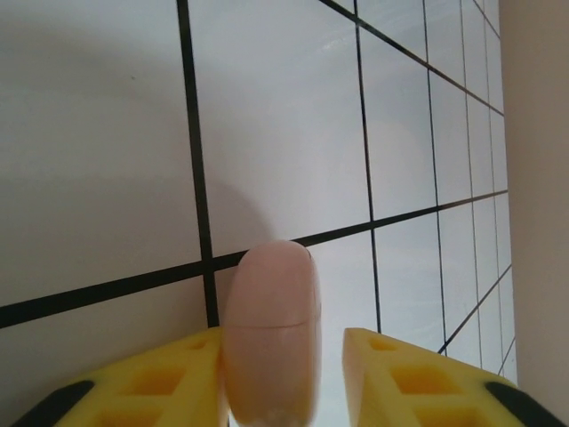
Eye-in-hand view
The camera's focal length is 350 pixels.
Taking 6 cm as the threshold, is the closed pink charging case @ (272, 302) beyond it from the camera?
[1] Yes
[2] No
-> 1
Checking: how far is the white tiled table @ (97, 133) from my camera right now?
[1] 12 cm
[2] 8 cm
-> 2
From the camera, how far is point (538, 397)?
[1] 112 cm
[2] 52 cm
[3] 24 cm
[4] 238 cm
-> 2
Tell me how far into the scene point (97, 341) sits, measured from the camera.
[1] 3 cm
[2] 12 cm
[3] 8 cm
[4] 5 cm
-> 3
